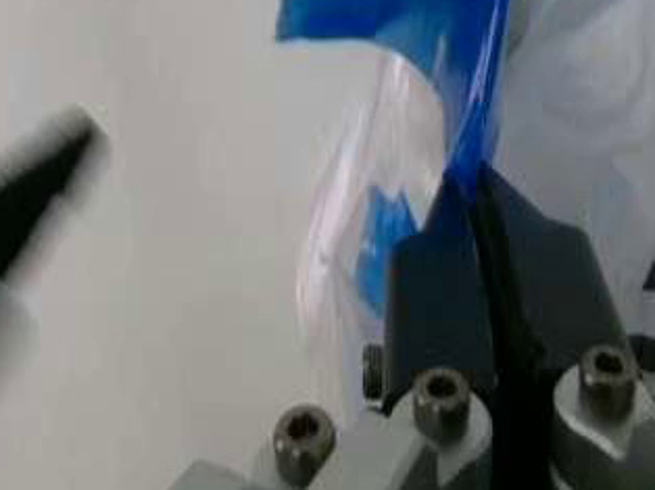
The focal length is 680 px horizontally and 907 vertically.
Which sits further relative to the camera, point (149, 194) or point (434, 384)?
point (149, 194)

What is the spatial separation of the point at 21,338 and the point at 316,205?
1.329 feet

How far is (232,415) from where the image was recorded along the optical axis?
1.708ft

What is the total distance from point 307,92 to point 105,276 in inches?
10.05

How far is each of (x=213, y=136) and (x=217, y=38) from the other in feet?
0.167

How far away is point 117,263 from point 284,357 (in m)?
0.174

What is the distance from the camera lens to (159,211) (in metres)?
0.520

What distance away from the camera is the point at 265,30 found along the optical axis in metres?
0.421

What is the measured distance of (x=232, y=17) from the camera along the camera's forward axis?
1.427 ft

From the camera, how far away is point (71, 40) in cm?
53.8

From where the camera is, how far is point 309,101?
1.350ft

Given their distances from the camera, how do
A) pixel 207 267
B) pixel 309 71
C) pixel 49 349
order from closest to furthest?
pixel 309 71 < pixel 207 267 < pixel 49 349

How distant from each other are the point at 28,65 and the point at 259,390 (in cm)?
28.4

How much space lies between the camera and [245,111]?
0.446 meters

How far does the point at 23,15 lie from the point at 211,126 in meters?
0.208

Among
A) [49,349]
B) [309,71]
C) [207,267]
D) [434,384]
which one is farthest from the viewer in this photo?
[49,349]

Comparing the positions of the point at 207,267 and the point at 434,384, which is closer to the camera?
the point at 434,384

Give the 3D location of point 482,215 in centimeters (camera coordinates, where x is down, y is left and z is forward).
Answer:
(-0.4, -3.0, 12.7)

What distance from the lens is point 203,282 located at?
508 mm

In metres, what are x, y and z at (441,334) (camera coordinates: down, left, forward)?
(0.010, -0.017, 0.100)

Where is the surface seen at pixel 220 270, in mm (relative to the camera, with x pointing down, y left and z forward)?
(13, 74, 494)

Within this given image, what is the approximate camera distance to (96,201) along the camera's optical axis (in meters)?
0.566
